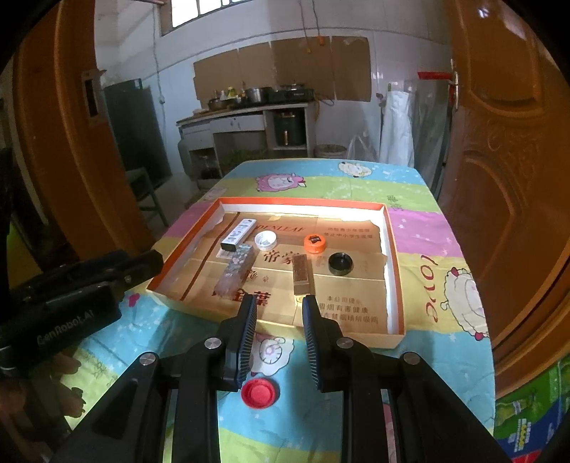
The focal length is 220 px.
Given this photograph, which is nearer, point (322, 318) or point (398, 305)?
point (322, 318)

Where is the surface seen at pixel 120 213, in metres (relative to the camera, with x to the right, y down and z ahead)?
(-0.265, -0.050, 0.291)

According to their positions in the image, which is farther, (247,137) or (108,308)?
(247,137)

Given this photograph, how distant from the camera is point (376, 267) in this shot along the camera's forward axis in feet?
0.865

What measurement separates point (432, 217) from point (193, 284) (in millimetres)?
419

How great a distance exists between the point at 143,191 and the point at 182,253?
2.459 meters

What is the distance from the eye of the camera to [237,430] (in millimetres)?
139

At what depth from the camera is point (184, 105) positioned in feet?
6.604

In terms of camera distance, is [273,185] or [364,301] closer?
[364,301]

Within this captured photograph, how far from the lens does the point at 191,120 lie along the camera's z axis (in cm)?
159.5

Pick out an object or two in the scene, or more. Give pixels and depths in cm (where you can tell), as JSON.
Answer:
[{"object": "red cap", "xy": [259, 393], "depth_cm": 16.5}, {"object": "tablecloth", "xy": [454, 362]}]

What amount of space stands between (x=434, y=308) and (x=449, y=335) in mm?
40

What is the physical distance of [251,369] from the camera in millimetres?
189

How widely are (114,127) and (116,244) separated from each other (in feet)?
8.001

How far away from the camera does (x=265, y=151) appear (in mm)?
1820

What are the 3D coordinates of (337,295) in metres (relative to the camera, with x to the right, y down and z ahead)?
(0.064, 0.059, 0.243)

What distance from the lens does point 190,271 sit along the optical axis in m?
0.298

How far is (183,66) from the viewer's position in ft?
5.530
